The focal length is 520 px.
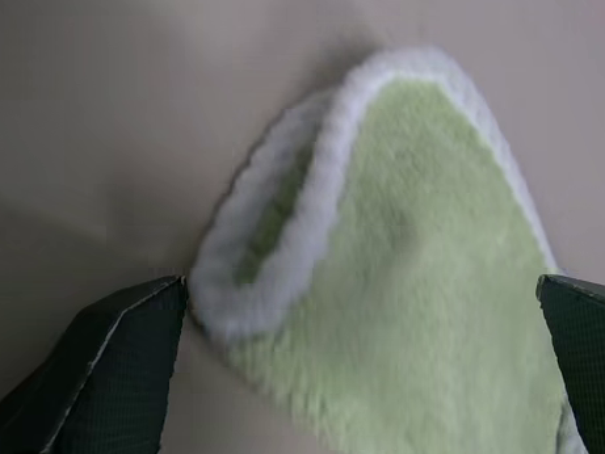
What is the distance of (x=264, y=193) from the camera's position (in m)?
0.113

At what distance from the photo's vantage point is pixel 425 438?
5.53 inches

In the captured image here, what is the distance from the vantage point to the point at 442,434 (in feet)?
0.479

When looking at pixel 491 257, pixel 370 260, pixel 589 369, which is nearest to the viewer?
pixel 589 369

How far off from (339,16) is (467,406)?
125 mm

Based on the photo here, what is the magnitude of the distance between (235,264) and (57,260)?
33mm

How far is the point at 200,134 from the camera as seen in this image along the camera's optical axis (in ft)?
0.355

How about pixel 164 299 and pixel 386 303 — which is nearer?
pixel 164 299

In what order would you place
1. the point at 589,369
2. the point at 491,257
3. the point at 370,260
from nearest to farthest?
the point at 589,369 → the point at 370,260 → the point at 491,257

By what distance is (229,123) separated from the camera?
0.114 metres

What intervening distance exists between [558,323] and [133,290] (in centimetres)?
7.5

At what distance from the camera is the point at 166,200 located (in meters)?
0.100

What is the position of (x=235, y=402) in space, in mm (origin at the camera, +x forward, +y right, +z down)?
(100, -13, 34)

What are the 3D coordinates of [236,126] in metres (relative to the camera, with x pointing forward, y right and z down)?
(0.115, -0.014, -0.022)

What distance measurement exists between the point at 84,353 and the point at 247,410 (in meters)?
0.044

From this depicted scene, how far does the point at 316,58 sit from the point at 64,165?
0.246 ft

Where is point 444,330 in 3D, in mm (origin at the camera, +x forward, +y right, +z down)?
(154, 43, 31)

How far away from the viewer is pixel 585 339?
0.272ft

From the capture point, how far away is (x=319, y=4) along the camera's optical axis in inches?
5.76

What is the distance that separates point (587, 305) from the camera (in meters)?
0.082

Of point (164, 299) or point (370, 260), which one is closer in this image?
point (164, 299)

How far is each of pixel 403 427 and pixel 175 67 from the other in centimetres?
10.4

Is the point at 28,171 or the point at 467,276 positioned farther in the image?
the point at 467,276
